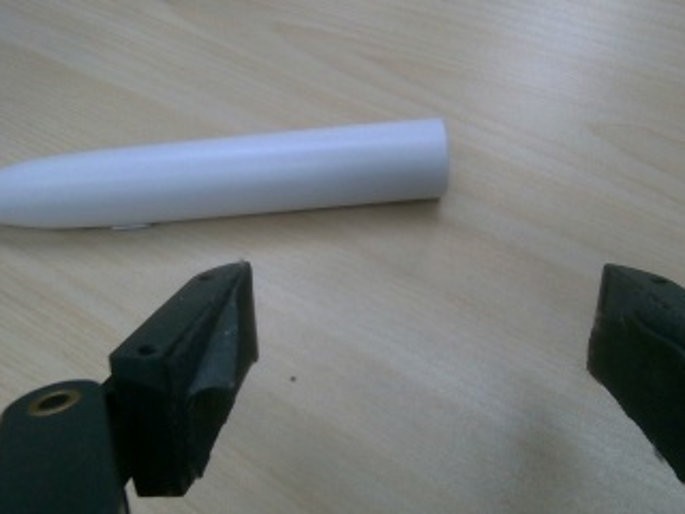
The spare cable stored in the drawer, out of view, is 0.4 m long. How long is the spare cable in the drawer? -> The spare cable is 0.4 m long.
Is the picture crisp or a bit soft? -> The picture is a bit soft and grainy, with slightly muted colours.
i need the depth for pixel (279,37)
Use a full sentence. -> The z-distance from the camera to pixel (279,37) is 22 cm.
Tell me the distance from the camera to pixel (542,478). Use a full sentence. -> The scene depth at pixel (542,478) is 11 cm.
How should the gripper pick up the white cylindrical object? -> Grip gently across its narrow width.
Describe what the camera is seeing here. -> A smooth white cylindrical object with a tapered left end lies on a light wood-grain surface. Two dark gripper fingers reach in from the lower left and the right edge, with nothing held between them.
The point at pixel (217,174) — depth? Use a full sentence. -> The distance from the camera to the point at pixel (217,174) is 15 cm.
